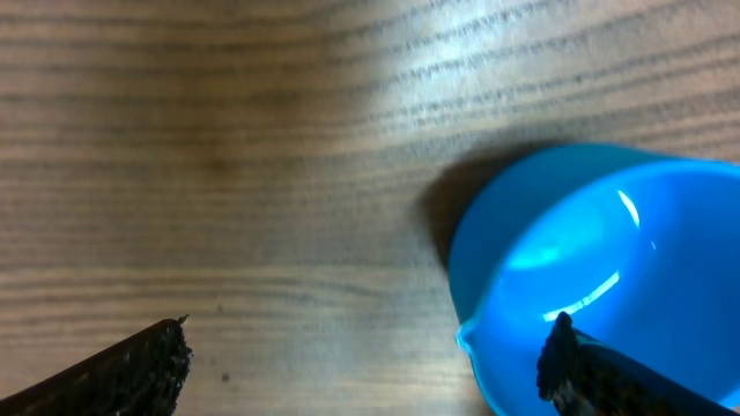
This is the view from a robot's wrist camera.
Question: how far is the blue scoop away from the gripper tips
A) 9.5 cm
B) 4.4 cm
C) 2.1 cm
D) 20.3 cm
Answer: A) 9.5 cm

